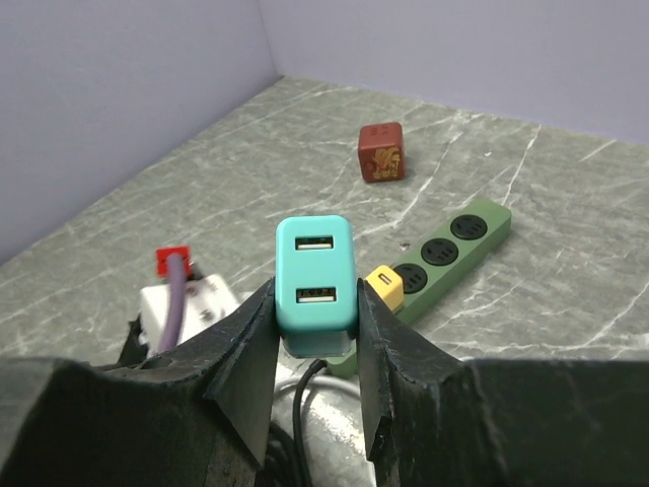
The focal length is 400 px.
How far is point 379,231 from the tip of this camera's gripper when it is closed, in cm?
33.6

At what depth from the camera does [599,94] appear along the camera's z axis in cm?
48.4

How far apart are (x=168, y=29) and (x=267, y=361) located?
0.793 m

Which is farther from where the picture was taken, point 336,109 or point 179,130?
point 179,130

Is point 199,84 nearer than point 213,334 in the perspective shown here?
No

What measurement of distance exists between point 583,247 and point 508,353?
0.150 meters

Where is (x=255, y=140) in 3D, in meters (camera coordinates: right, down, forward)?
(-0.134, -0.175, 0.694)

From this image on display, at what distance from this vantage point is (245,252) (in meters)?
0.503

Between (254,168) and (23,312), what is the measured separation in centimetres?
36.8

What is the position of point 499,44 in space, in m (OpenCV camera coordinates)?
(0.223, -0.263, 0.527)

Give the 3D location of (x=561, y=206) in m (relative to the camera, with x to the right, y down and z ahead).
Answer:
(0.258, -0.039, 0.445)

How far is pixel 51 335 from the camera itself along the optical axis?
1.566 feet

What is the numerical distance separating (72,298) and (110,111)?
34.6 centimetres

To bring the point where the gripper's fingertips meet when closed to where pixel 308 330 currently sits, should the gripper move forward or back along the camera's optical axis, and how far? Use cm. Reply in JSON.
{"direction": "back", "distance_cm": 4.4}

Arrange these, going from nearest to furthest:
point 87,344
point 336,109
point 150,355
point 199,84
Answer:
point 150,355 → point 87,344 → point 336,109 → point 199,84

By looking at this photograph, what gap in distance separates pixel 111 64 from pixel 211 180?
264mm

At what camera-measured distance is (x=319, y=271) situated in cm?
12.6

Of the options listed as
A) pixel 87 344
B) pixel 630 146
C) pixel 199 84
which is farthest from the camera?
pixel 199 84

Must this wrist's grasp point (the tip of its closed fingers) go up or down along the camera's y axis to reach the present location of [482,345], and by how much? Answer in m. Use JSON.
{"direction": "down", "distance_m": 0.074}

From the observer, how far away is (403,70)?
0.661m

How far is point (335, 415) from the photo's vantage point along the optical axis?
31 millimetres

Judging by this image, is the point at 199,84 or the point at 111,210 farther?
the point at 199,84

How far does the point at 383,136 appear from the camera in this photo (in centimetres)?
51.3

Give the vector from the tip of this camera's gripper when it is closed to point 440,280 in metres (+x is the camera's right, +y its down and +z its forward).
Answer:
(0.109, 0.019, 0.233)

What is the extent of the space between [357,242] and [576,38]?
35.2cm

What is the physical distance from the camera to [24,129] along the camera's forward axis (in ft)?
1.985

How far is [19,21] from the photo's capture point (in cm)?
55.7
